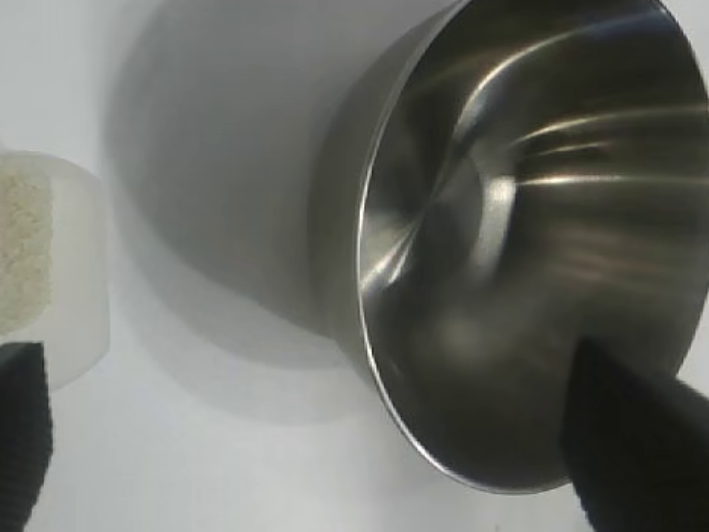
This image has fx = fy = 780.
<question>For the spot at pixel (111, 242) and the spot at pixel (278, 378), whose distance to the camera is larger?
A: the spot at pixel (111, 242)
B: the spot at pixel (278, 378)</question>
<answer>B</answer>
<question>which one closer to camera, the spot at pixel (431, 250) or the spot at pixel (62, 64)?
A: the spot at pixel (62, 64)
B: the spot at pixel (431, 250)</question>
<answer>A</answer>
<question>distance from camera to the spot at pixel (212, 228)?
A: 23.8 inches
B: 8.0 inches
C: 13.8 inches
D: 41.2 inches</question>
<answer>C</answer>
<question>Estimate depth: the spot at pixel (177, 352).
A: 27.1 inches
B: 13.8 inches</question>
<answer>B</answer>
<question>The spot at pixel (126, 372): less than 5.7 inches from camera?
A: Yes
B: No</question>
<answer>B</answer>
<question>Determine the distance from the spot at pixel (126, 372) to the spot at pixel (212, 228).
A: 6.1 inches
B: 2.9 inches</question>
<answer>B</answer>
